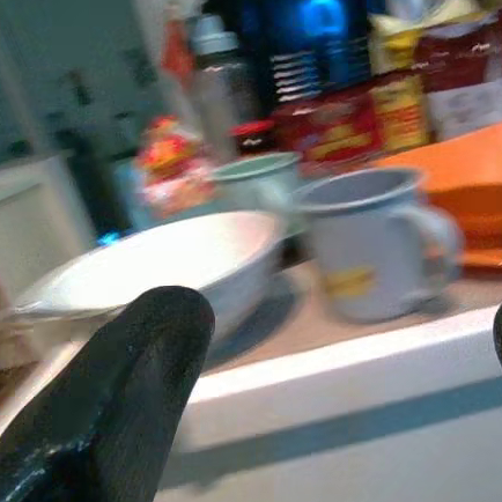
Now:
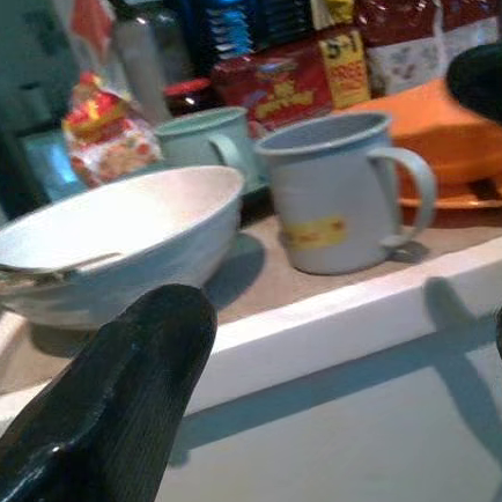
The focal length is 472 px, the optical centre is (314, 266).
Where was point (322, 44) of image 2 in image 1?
[378, 90]
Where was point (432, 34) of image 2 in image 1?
[490, 79]
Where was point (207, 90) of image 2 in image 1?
[271, 131]
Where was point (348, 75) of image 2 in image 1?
[404, 119]
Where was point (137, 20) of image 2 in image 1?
[211, 68]
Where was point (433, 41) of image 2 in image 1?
[491, 86]
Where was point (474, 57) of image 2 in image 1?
moved
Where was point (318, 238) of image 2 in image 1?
[348, 287]
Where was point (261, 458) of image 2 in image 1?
[284, 495]
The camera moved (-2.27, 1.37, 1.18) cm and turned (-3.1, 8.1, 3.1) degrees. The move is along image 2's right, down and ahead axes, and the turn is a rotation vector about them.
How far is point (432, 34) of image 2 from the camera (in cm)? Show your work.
Match in image 1: (490, 79)
Lens distortion: small
Corrected for the turn = (490, 79) rotated by (3.1, -8.1, -3.1) degrees = (410, 50)
Shift in x = 410 − 432 = -22 px
Pixels from centre = 410 − 314 = 96 px
Depth = (focal length × move right − pixels from centre × move ahead) ÷ shift = (472 × (-2.27) − 96 × 1.18) ÷ (-22) = (-1071.44 − 113.28) ÷ (-22) = -1184.72 ÷ (-22) = 53.9 cm
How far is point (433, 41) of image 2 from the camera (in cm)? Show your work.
Match in image 1: (491, 86)
Lens distortion: small
Corrected for the turn = (491, 86) rotated by (3.1, -8.1, -3.1) degrees = (411, 57)
Shift in x = 411 − 433 = -22 px
Pixels from centre = 411 − 314 = 97 px
Depth = (focal length × move right − pixels from centre × move ahead) ÷ shift = (472 × (-2.27) − 97 × 1.18) ÷ (-22) = (-1071.44 − 114.46) ÷ (-22) = -1185.9 ÷ (-22) = 53.9 cm
